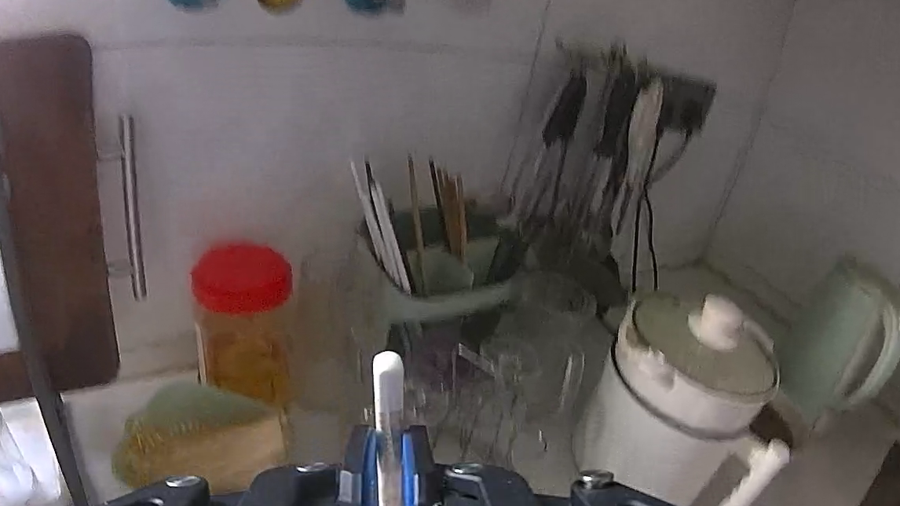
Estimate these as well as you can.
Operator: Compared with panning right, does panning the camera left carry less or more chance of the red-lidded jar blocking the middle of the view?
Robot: more
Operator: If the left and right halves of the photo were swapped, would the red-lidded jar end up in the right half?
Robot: yes
